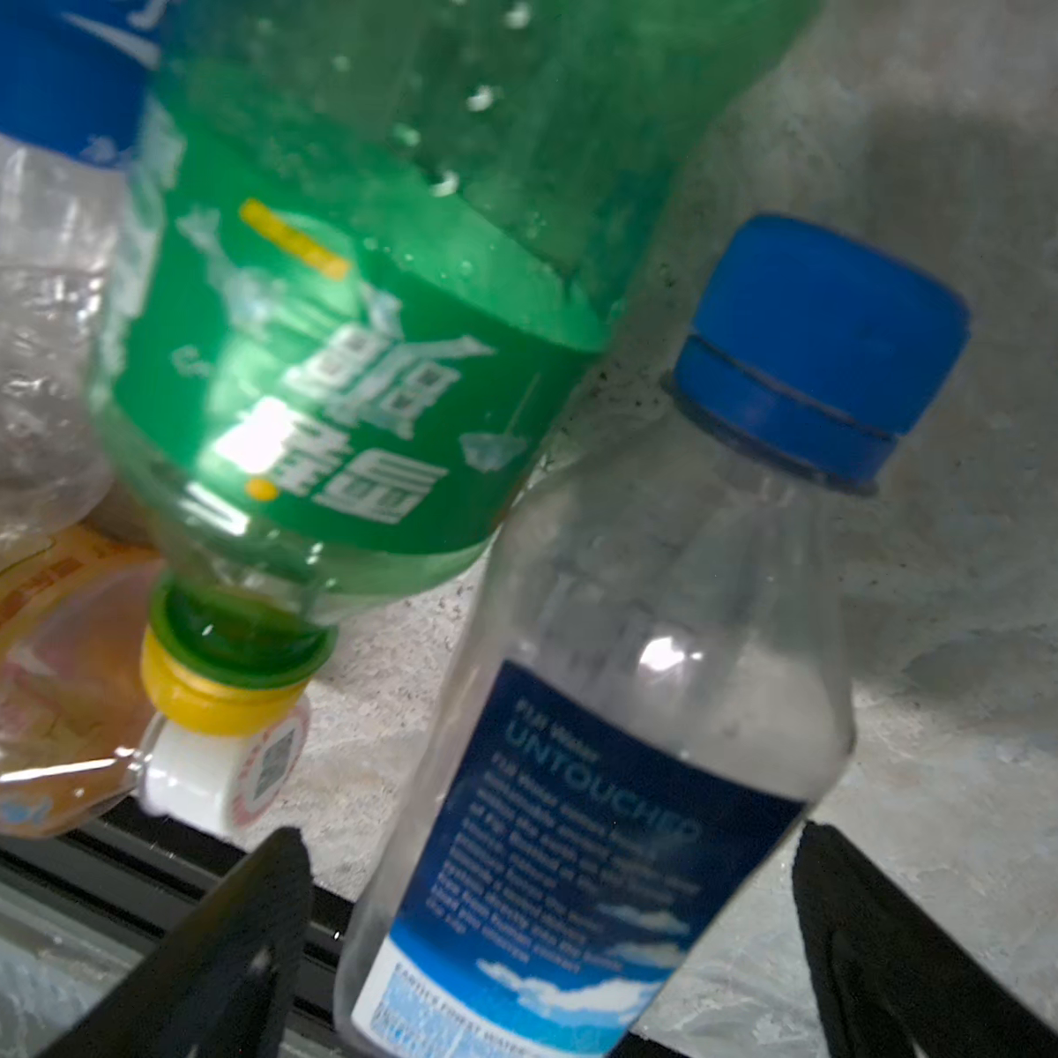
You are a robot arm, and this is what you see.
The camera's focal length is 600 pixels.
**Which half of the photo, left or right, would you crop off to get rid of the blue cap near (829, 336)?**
right

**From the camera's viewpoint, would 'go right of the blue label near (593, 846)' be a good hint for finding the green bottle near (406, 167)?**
no

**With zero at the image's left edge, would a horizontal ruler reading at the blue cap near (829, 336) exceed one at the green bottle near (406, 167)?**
yes

